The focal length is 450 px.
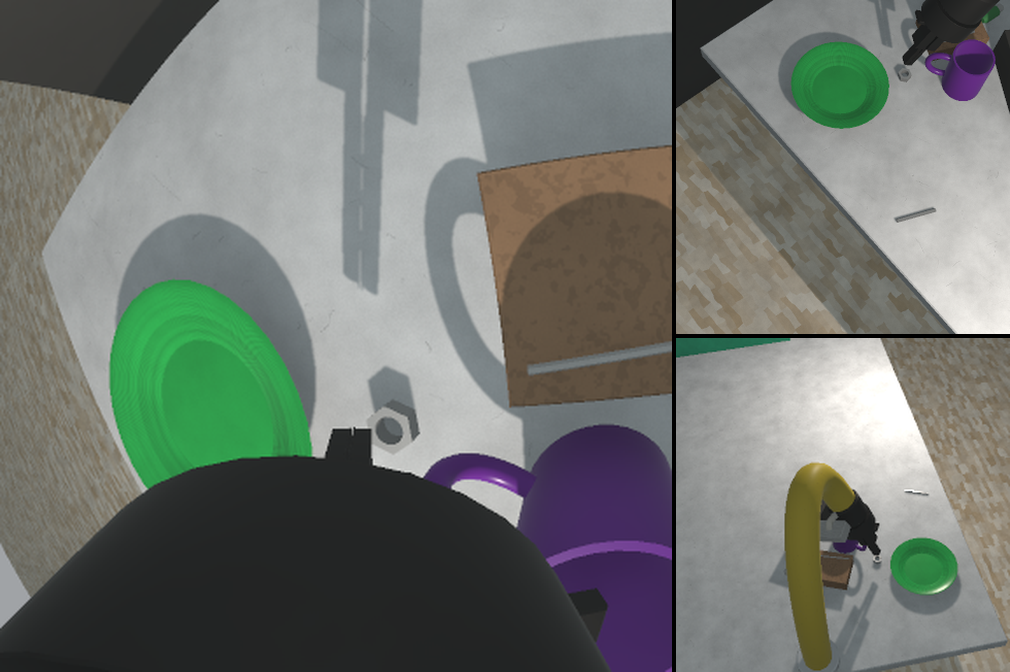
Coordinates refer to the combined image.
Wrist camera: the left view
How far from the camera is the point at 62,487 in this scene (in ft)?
5.809

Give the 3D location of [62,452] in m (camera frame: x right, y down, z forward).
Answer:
(-1.210, 0.501, 1.679)

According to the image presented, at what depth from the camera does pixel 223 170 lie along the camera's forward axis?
0.715ft

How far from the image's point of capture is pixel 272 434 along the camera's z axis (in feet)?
0.740

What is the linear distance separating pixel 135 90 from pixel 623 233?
627 mm

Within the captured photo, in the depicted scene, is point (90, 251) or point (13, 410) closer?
point (90, 251)

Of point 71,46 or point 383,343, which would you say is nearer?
point 383,343

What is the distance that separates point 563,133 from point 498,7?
0.205ft

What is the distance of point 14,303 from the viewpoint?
5.575 feet

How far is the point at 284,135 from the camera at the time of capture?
19.7 cm

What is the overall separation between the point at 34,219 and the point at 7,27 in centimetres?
148.8

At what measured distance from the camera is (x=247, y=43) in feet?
0.653

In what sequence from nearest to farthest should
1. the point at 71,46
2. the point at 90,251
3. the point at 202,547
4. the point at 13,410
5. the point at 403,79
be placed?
the point at 202,547 → the point at 403,79 → the point at 90,251 → the point at 71,46 → the point at 13,410

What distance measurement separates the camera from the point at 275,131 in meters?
0.199

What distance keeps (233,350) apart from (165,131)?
0.450ft

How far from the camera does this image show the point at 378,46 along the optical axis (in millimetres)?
168

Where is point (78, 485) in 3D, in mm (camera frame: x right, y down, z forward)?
(-1135, 640, 1665)
